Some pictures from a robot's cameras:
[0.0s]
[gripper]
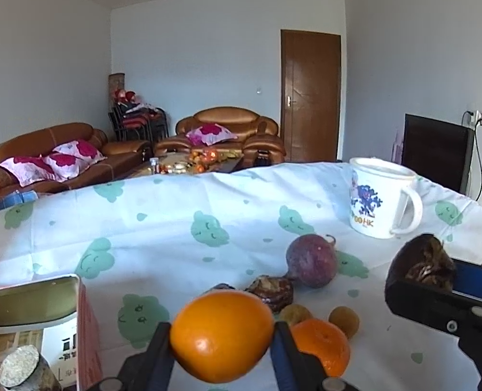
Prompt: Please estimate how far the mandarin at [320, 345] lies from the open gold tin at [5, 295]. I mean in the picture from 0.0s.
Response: ~0.244m

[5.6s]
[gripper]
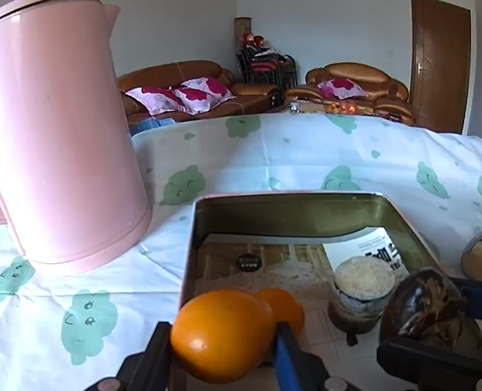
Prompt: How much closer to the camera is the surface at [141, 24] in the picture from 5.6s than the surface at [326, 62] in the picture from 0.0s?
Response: 1.318m

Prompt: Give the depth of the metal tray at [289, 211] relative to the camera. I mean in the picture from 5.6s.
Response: ~0.224m

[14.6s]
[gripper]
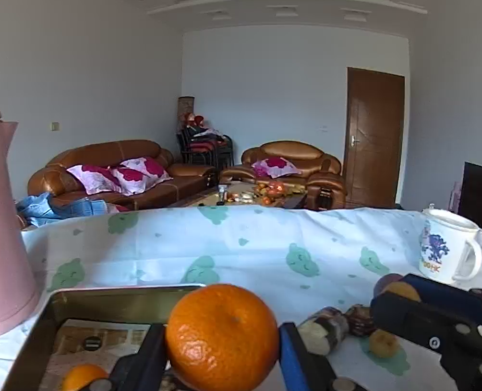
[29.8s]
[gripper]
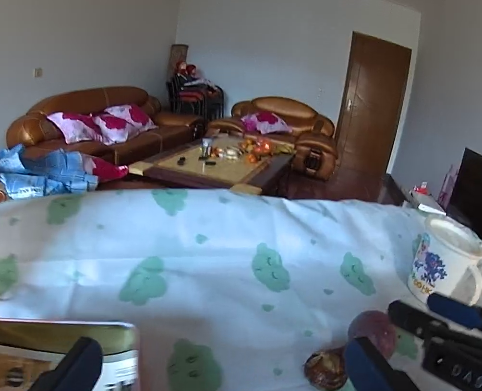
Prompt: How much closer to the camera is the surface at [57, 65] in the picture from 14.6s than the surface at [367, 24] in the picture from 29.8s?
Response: 1.102m

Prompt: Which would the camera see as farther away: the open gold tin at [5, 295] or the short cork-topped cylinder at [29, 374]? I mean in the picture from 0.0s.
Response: the open gold tin

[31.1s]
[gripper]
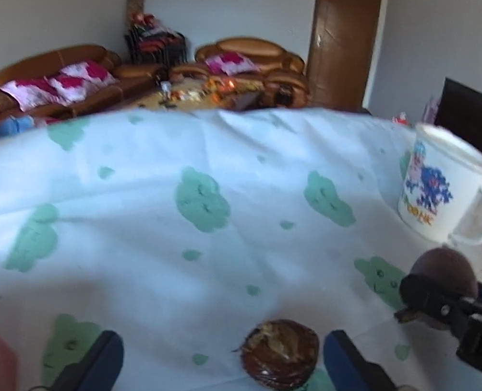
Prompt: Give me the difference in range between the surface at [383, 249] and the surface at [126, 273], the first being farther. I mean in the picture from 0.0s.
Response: ~0.062m

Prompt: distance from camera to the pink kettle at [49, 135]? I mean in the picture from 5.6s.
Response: ~0.175m

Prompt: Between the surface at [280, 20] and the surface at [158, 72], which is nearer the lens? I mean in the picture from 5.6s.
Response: the surface at [158, 72]

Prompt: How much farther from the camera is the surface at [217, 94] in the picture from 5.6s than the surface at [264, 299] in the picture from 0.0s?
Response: 2.628m

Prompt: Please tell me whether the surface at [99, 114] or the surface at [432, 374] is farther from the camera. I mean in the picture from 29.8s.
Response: the surface at [99, 114]

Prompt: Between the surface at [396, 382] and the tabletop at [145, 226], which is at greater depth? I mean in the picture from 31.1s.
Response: the tabletop at [145, 226]

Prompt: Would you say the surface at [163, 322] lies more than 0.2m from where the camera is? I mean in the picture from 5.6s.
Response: no

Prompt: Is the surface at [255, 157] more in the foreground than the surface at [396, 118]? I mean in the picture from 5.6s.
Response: yes

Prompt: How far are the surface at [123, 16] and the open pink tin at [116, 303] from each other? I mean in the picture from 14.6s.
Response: ~4.048m

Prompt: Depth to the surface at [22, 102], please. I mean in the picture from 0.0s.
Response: ~2.377m

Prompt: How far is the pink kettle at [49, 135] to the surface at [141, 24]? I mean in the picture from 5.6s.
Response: ~3.188m

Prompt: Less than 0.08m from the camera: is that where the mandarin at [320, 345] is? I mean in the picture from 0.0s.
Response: no

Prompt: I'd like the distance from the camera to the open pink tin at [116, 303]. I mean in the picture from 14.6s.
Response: ~0.237m

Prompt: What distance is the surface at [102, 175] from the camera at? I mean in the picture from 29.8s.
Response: ~1.412m

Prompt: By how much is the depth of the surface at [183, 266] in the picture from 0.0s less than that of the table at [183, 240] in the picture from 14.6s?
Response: 0.097m

